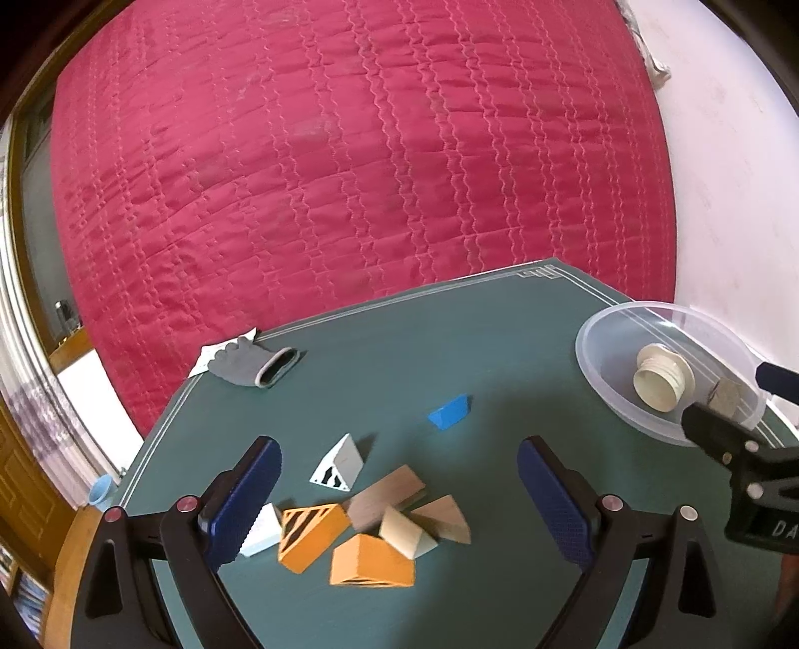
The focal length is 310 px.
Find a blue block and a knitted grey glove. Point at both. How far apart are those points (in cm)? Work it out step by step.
Blue block: pixel (450, 413), depth ~ 25.9 cm
Knitted grey glove: pixel (242, 363), depth ~ 43.8 cm
Gap across the image ~ 29.4 cm
Depth gap = 43.8 - 25.9 = 17.9 cm
Total distance = sqrt(gap across the image**2 + depth gap**2) = sqrt(29.4**2 + 17.9**2) = 34.4 cm
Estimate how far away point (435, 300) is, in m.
0.515
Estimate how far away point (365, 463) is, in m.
0.250
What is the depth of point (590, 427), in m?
0.218
